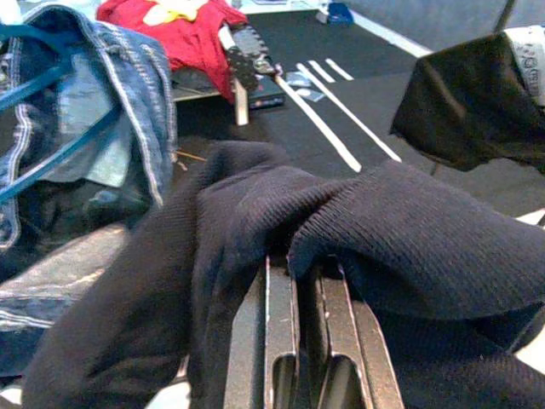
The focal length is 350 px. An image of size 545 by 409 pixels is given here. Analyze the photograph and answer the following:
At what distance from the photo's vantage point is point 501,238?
73mm

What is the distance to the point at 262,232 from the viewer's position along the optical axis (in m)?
0.08

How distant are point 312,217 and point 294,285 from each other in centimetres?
1.5

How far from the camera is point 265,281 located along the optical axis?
0.08 m

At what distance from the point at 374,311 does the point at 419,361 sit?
0.02m

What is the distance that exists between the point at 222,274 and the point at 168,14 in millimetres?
1481

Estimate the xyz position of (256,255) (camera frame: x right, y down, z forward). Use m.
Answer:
(-0.005, 0.012, 0.086)

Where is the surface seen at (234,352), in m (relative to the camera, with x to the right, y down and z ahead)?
(-0.008, 0.027, 0.064)

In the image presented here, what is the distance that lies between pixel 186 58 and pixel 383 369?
133.6 cm

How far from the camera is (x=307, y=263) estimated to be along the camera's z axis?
0.08 metres

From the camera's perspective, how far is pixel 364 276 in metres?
0.08

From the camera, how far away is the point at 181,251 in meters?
0.14

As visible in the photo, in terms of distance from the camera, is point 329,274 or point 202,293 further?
point 202,293

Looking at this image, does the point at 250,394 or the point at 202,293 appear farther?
the point at 202,293

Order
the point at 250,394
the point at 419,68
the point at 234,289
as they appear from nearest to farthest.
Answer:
the point at 250,394, the point at 234,289, the point at 419,68

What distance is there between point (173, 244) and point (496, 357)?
10.8 centimetres

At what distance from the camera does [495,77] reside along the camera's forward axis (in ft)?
1.58

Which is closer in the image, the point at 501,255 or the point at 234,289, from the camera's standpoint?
the point at 501,255

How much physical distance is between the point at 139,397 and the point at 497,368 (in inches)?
5.38

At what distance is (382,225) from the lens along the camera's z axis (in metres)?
0.07

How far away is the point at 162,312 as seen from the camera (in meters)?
0.14

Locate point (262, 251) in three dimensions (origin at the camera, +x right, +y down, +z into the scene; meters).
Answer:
(-0.003, 0.011, 0.085)

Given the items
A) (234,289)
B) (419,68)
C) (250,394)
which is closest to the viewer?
(250,394)
